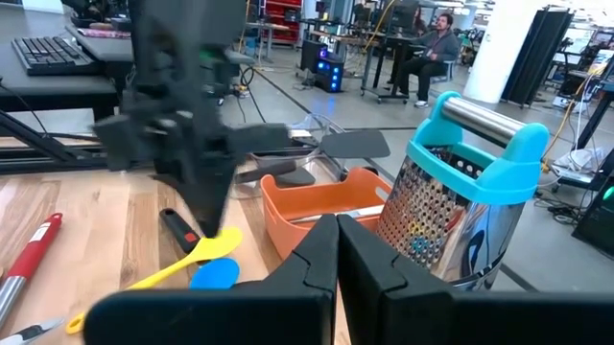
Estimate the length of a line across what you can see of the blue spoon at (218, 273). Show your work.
Real span ≈ 4.9 cm
Edges: (196, 273), (238, 273)
Span in pixels = 238 - 196 = 42 px
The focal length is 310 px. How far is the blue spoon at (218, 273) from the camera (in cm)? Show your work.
Distance from the camera = focal length · real span / span in pixels = 310 · 4.9 / 42 = 36.2 cm
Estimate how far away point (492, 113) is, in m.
0.29
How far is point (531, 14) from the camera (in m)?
4.63
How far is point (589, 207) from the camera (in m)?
2.19
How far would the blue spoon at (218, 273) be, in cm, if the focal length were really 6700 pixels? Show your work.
Distance from the camera = focal length · real span / span in pixels = 6700 · 4.9 / 42 = 781.7 cm
